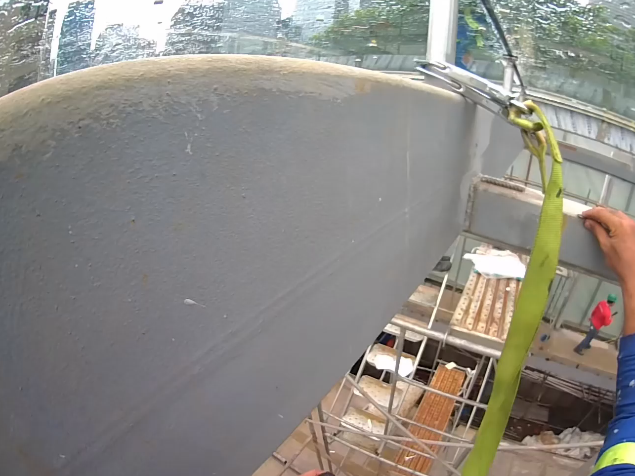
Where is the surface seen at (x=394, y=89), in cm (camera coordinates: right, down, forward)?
(5.2, -11.0, 20.0)

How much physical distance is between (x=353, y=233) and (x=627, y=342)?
0.434 metres

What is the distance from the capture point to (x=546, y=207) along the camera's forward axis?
28.6 cm

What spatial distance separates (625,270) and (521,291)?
0.177 metres

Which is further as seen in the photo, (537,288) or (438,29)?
(438,29)

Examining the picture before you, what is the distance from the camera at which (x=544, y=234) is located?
29.4cm

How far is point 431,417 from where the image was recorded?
9.031 ft

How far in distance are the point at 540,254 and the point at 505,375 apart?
0.207 meters

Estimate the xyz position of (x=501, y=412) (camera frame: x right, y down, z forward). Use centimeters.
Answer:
(30.4, 30.4, 39.0)

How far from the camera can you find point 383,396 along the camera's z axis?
234.5 cm

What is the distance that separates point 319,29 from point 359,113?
1274 mm

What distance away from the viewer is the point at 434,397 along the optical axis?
3.016 metres

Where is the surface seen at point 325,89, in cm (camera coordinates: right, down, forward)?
(0.1, -7.8, 14.7)

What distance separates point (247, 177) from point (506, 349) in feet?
1.442

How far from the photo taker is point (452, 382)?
3.056 m

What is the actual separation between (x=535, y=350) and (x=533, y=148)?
6.138 meters

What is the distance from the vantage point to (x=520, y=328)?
349 mm

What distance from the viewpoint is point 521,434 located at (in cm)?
564.7

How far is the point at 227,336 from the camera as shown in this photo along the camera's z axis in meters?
0.136
